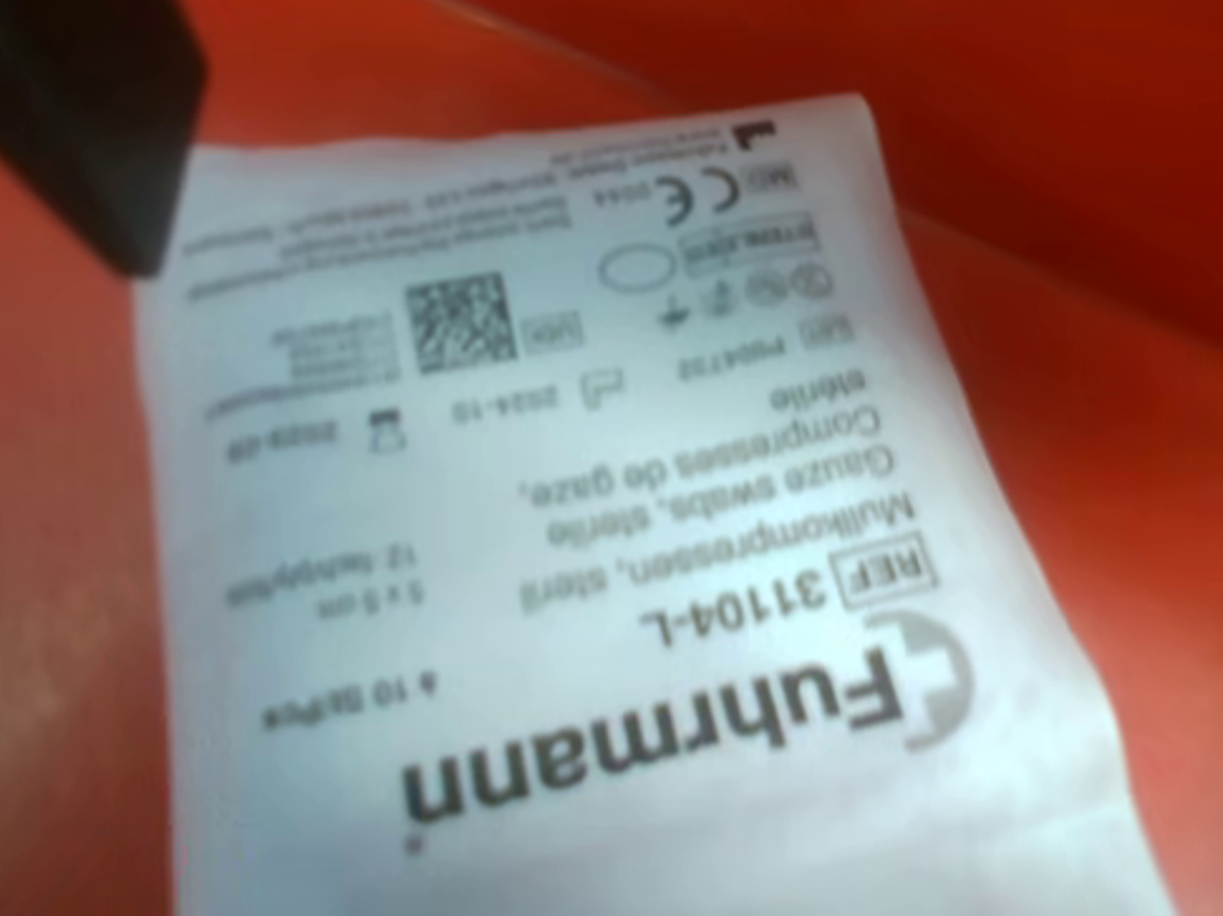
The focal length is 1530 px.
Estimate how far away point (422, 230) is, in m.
0.134
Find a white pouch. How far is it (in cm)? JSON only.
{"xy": [601, 576], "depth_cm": 11.8}
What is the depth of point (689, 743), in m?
0.111
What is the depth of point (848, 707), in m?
0.113
